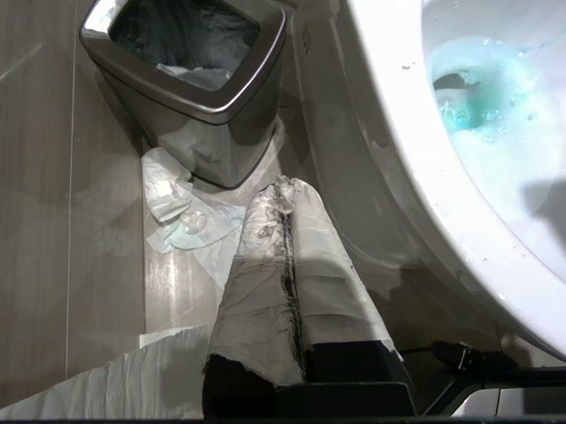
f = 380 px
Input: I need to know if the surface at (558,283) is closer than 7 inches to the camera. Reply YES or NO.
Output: NO
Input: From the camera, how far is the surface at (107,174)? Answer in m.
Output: 0.560 meters
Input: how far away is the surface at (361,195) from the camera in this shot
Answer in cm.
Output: 73.9 centimeters
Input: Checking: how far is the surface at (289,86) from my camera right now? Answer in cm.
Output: 82.0 centimeters
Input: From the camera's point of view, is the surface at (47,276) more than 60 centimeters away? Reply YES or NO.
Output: NO
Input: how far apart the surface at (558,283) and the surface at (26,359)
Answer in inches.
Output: 17.3 inches
